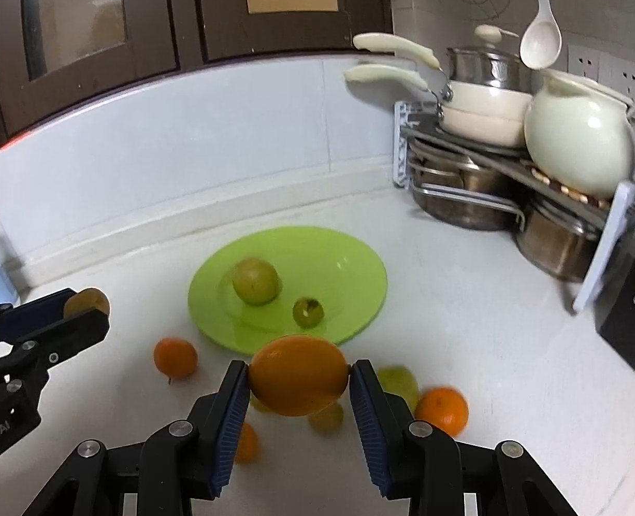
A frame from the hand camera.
Query: The orange fruit at 298,374 is how far from the camera? (Unit: centimetres) Number only.
Result: 10.8
Query: What's the distance from my viewpoint to the spot at pixel 28,326? (Unit: centimetres) Number only.
Result: 11.5
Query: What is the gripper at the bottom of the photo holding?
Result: An orange, rounded fruit
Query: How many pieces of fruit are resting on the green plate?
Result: There are two pieces of fruit on the green plate.
Query: Camera-to-point at 308,312 range? (Unit: centimetres) Number only.
Result: 29.2
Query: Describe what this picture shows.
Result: A black gripper holds an orange fruit over a white kitchen counter with a green plate, scattered fruit and a rack of pots, while part of another black gripper shows at the left.
